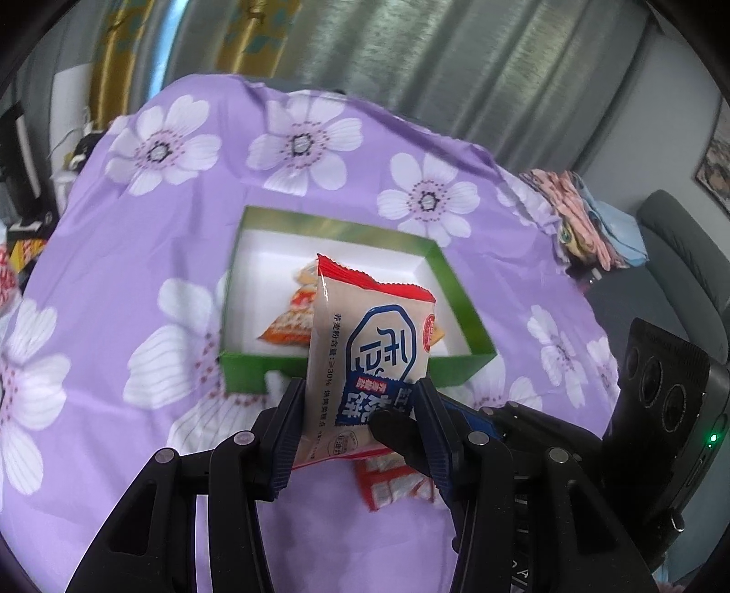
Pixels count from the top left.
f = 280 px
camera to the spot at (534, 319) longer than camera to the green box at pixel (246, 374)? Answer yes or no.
yes

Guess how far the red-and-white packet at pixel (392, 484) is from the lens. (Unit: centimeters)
20.2 centimeters

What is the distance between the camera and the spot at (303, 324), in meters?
0.248 meters

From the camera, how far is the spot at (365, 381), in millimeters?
112 millimeters

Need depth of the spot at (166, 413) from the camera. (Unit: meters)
0.182 meters

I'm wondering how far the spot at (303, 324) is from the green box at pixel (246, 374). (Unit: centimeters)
7.1 centimeters

